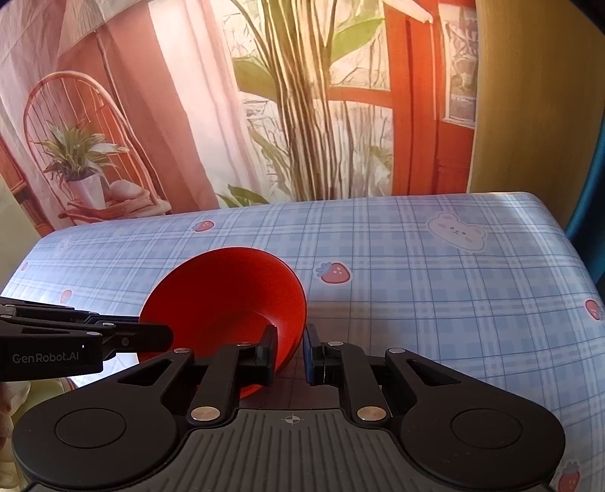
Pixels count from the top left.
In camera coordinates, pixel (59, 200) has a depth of 56.5 centimeters.
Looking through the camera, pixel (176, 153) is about 40.9 centimeters away.
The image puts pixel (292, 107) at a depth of 31.5 centimeters.
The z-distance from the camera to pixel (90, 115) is 35.4 centimeters.
